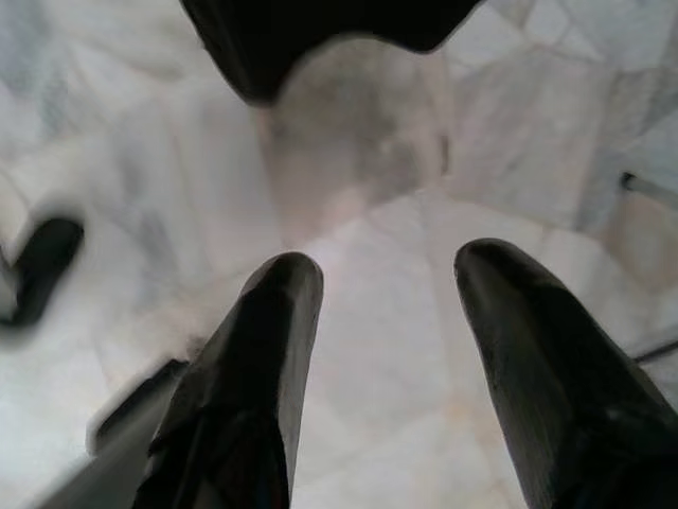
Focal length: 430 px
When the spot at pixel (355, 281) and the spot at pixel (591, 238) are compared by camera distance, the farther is the spot at pixel (591, 238).
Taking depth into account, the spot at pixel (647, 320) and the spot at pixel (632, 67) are 19.0 inches apart.
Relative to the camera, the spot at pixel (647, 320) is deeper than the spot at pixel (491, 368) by 28.7 inches.
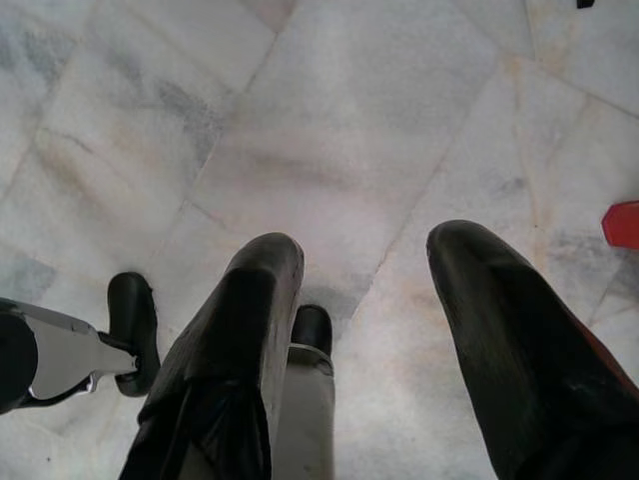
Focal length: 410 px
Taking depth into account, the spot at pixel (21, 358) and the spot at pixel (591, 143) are 30.0 inches apart.
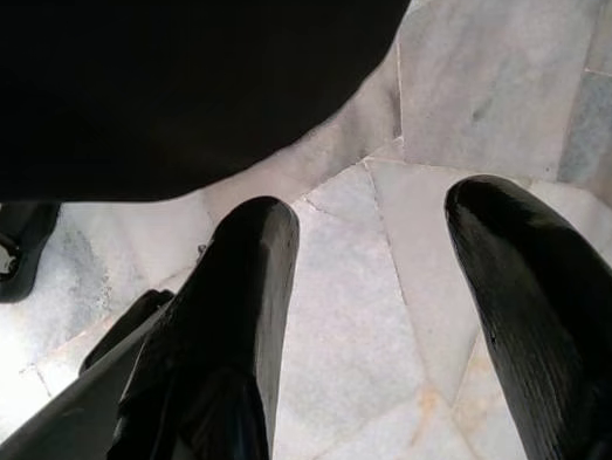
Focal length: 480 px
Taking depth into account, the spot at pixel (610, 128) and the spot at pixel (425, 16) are 12.5 inches apart.
